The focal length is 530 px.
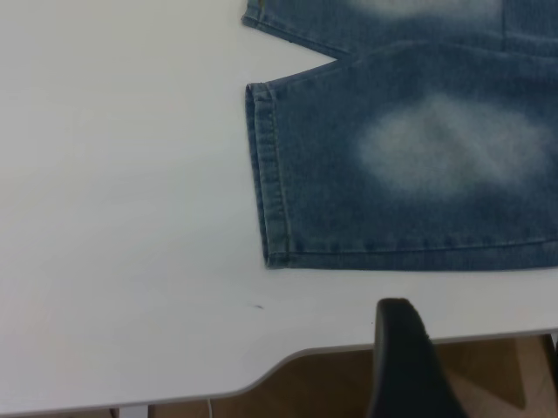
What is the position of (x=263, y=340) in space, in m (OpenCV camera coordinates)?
(-0.015, 0.091, 0.384)

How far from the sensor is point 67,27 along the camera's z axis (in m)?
0.50

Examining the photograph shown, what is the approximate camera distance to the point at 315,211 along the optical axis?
433 mm

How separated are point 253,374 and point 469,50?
34.3 centimetres

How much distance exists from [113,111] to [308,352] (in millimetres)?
271

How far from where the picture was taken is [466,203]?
44.2 centimetres

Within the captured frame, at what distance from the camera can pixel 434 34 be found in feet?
1.62

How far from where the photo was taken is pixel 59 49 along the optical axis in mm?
496

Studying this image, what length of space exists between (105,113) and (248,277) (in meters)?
0.20

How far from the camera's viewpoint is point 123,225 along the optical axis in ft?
1.40

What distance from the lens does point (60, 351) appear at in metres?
0.38

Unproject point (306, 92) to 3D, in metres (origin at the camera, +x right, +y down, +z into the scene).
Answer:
(0.019, -0.110, 0.481)

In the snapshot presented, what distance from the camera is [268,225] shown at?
42.7 cm

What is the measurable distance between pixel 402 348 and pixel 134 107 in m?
0.43

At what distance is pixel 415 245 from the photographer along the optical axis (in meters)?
0.42

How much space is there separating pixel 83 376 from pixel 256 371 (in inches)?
4.62

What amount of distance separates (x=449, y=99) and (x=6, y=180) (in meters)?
0.38

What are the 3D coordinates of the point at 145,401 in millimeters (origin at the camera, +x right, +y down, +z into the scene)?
(-93, 125, 358)
